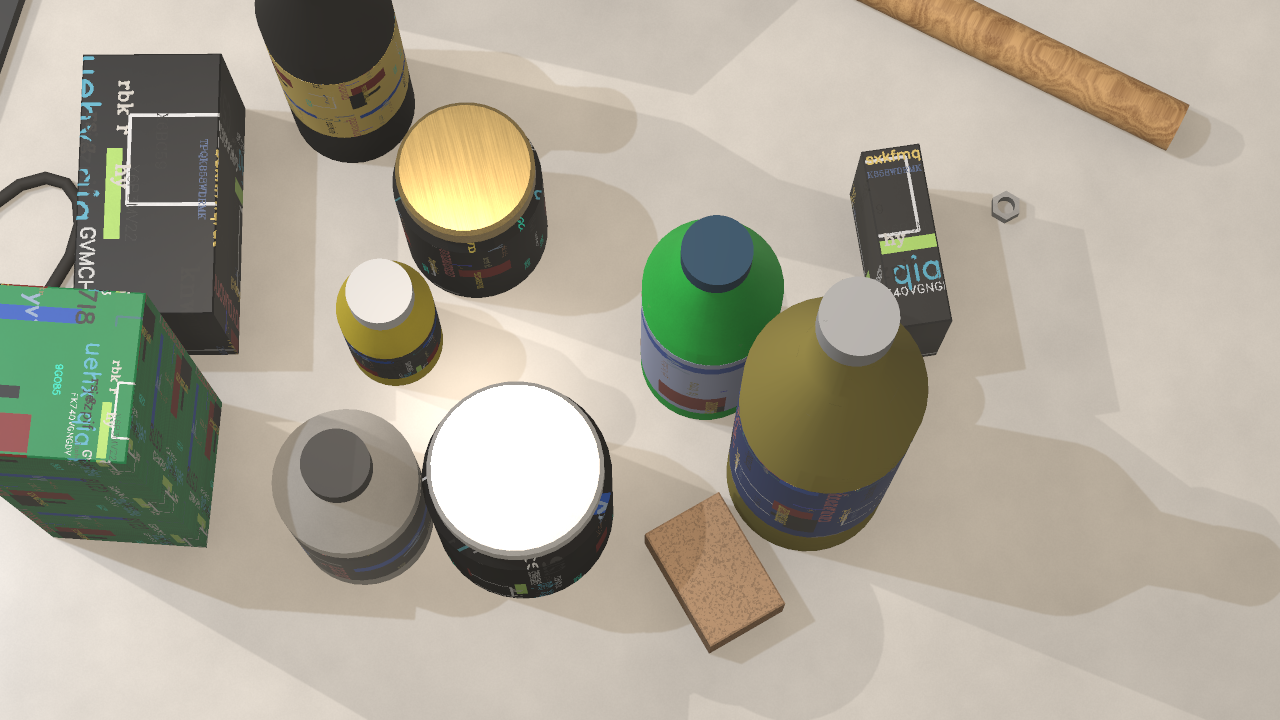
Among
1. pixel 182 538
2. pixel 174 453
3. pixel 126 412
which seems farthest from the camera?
pixel 182 538

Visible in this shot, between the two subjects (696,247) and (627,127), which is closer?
(696,247)

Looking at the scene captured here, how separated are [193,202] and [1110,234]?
0.441m

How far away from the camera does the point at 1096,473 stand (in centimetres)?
125.6

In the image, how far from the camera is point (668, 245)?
1.130m

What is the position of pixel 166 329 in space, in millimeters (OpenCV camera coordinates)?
(-200, -13, 1111)

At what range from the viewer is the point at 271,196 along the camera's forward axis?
1287 mm

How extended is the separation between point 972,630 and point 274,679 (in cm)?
32.8

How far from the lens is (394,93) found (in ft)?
4.046

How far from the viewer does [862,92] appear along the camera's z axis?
4.266 feet

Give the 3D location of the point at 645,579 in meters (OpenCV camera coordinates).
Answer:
(0.003, 0.104, 1.244)

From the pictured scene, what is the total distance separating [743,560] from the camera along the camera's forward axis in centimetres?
121.8

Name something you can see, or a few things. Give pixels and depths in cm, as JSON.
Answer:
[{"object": "nut", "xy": [1009, 199], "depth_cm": 128.4}]

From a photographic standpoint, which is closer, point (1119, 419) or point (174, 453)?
point (174, 453)

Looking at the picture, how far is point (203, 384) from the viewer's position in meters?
1.208

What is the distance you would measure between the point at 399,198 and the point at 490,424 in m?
0.121

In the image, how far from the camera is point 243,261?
4.196 ft

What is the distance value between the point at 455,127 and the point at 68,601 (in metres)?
0.292
